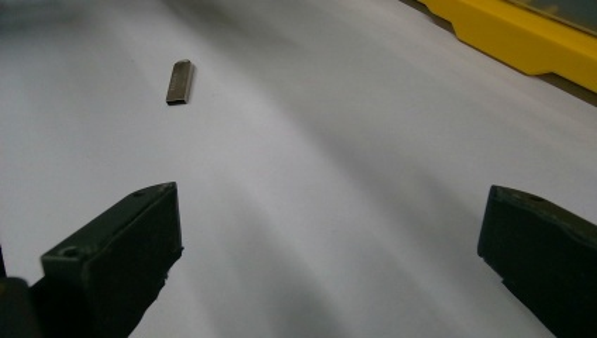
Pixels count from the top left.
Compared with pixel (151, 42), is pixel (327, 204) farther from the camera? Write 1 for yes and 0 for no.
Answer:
0
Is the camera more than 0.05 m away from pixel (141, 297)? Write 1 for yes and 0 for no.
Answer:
1
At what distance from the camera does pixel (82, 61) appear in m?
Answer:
0.229 m
